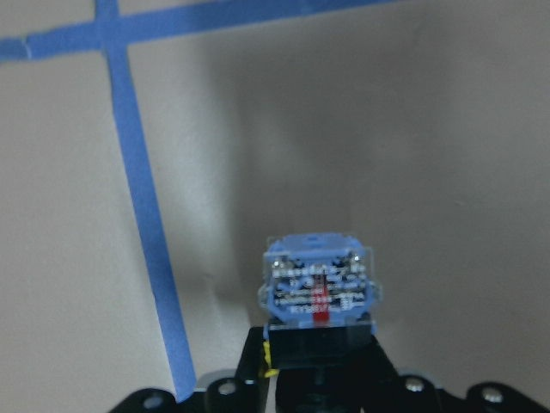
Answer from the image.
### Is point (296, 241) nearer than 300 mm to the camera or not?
Yes

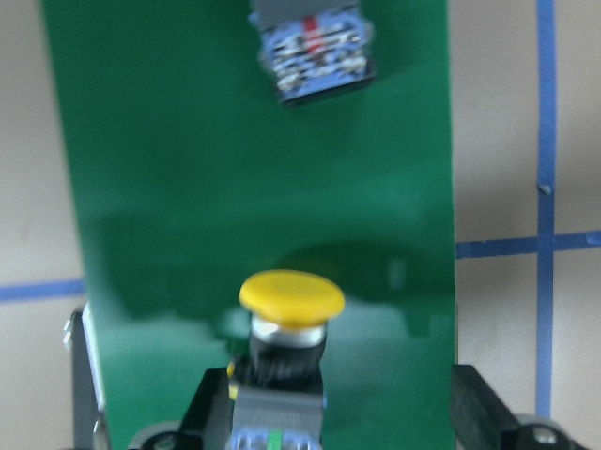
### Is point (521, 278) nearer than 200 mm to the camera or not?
No

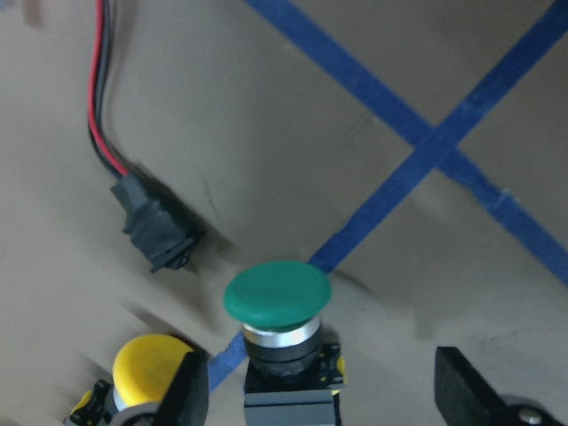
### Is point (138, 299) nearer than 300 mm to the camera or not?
Yes

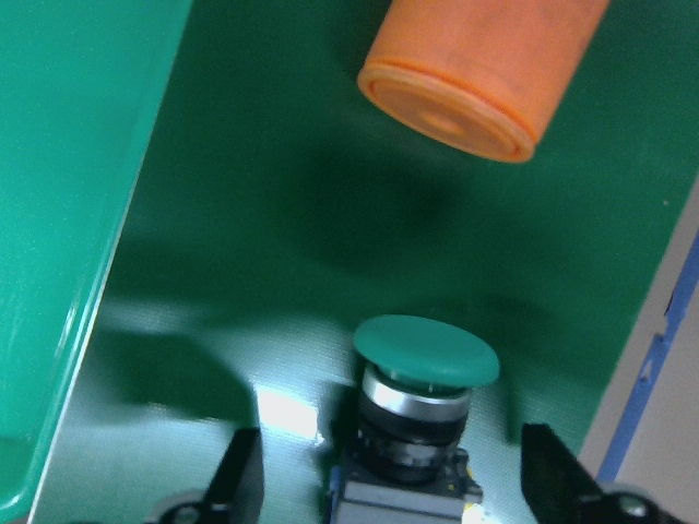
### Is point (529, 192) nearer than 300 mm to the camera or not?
Yes

